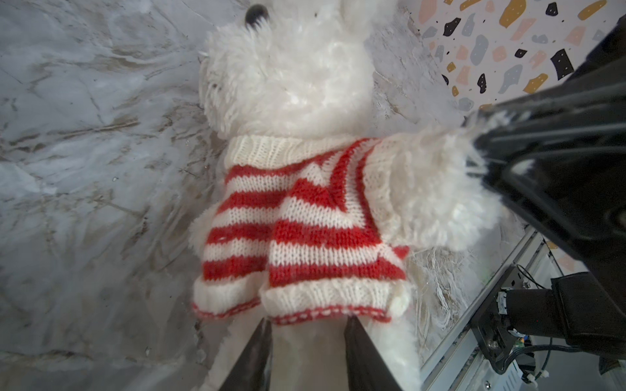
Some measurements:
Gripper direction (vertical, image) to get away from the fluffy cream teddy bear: down.
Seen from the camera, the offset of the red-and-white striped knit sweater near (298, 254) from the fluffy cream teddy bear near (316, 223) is 0.3 inches left, 0.5 inches down and 0.0 inches back.
